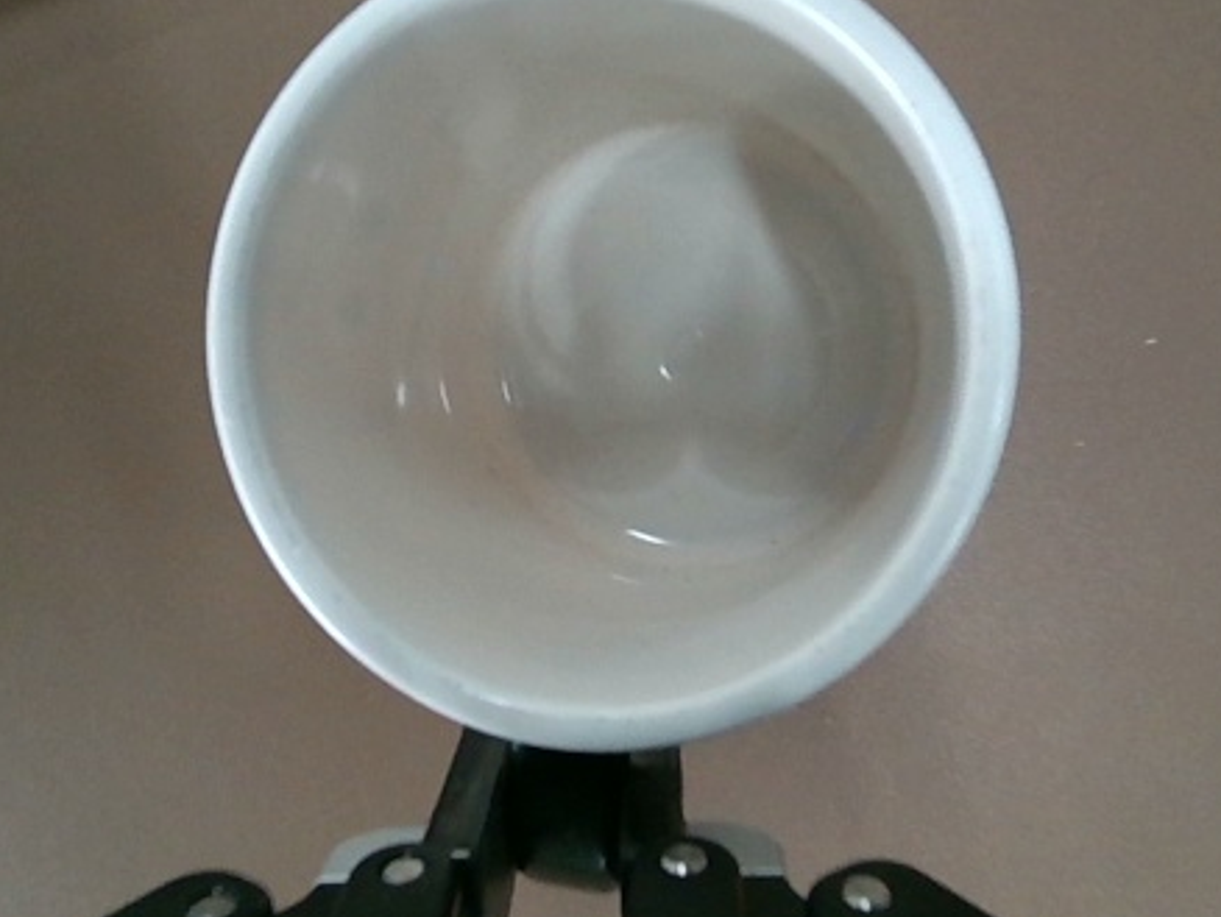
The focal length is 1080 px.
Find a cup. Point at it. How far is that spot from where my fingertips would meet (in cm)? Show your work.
Where the fingertips would meet: at (571, 776), depth ≈ 16.4 cm
Cup: at (614, 296), depth ≈ 20.8 cm
Forward = object depth − fingertip depth = 20.8 − 16.4 = 4.4 cm
Right of the fingertips ≈ 0.5 cm
Down from the fingertips ≈ -7.6 cm
Distance = √(forward² + right² + down²) = √(4.4² + 0.5² + (-7.6)²) = 8.8 cm
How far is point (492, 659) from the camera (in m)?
0.14
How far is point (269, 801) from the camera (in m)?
0.23
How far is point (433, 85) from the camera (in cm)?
14.7
